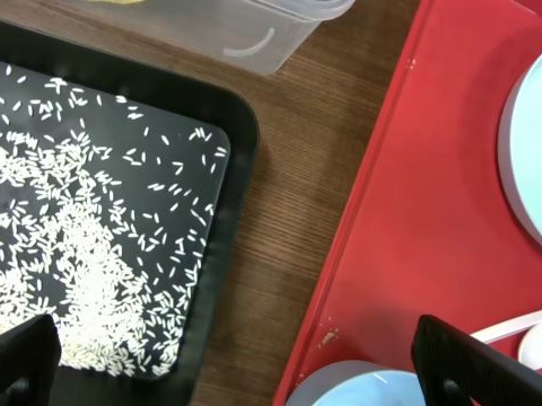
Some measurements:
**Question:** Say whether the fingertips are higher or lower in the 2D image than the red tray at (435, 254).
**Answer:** lower

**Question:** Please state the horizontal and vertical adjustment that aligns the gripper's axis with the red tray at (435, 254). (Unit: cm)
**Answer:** 13.9 to the right; 7.3 down

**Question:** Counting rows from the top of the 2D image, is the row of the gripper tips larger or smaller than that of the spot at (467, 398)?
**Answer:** smaller

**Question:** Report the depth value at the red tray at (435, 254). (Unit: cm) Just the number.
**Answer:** 25.7

